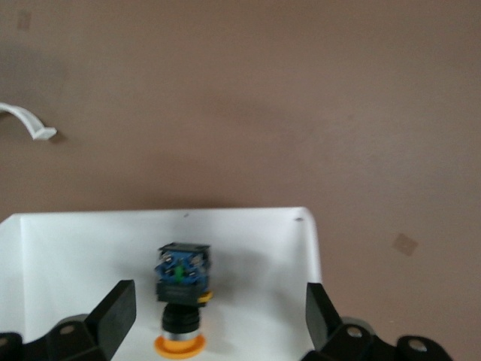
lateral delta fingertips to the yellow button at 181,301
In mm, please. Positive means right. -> -35
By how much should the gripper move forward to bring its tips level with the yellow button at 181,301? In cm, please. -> 5.4
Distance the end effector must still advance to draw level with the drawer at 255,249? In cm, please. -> 7.5
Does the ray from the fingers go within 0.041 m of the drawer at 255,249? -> Yes
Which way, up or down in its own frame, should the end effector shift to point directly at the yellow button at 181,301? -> down
